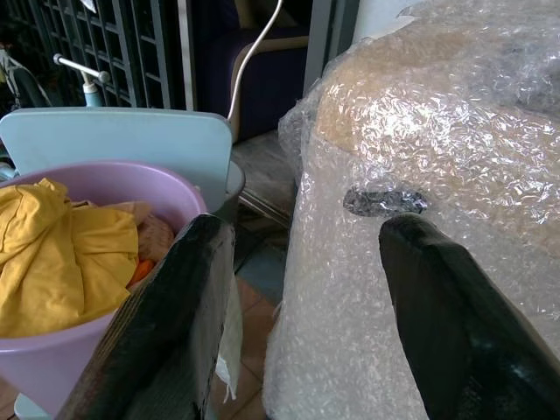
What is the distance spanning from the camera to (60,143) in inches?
23.05

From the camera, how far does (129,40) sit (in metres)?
1.263

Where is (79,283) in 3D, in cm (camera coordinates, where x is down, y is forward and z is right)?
(8.3, 38.2, -21.7)

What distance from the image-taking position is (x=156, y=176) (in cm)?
55.1

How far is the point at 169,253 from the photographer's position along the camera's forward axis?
0.255 feet

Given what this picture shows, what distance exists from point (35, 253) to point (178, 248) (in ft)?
1.286

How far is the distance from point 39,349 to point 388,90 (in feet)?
1.136

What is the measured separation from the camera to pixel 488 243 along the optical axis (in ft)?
0.630

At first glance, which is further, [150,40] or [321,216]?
[150,40]

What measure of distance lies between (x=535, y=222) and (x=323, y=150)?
0.426 ft

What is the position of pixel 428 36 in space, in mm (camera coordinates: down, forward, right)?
(-105, 219, 92)

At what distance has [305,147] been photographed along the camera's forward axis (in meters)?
0.264

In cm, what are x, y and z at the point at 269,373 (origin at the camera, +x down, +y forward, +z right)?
(18.7, 39.7, -1.2)

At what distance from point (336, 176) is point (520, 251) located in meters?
0.115

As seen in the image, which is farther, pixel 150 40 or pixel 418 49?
pixel 150 40

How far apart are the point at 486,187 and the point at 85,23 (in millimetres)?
1711

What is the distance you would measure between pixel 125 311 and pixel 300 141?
0.737ft

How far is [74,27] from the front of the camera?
1.482 metres

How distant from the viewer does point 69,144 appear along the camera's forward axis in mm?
589

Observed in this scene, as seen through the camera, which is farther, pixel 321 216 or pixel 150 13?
pixel 150 13

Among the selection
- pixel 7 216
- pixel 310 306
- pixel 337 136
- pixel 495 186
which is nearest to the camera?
pixel 495 186

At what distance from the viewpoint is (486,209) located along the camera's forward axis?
188 millimetres

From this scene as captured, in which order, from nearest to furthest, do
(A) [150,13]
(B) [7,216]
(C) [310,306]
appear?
(C) [310,306], (B) [7,216], (A) [150,13]
